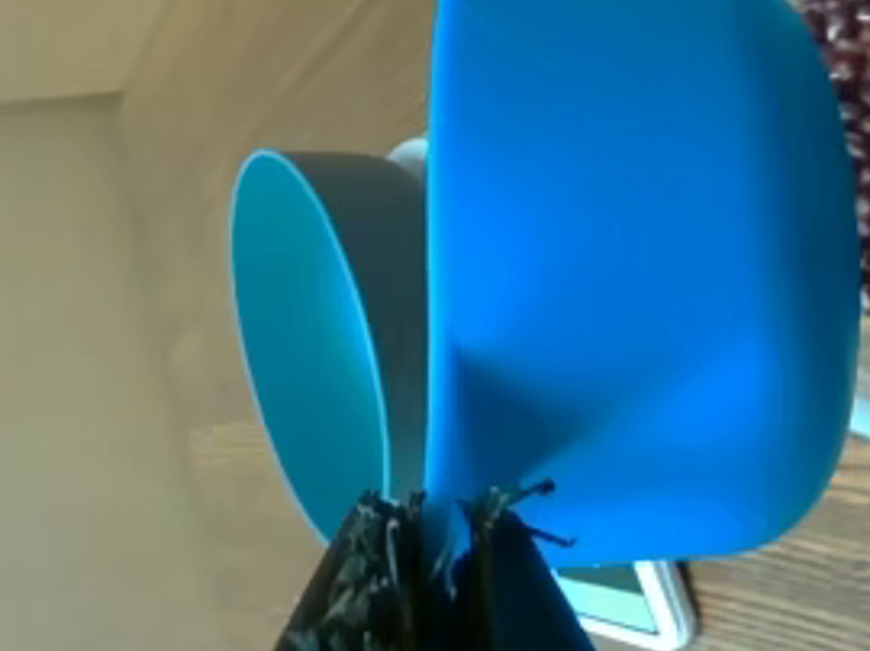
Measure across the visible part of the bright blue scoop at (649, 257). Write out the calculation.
Real size ≈ 4.6 cm
Opposite edges: (428, 255), (854, 259)
Apparent size = √((854 − 428)² + (259 − 255)²) = 426 px
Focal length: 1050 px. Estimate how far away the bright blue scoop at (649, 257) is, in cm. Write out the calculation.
Distance = focal length × real size / apparent size = 1050 × 4.6 / 426 = 11.3 cm
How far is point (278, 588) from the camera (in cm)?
89.7
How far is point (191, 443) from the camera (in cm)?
110.9
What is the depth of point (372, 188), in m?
0.391
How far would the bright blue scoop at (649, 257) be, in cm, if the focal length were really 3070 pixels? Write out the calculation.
Distance = focal length × real size / apparent size = 3070 × 4.6 / 426 = 33.2 cm
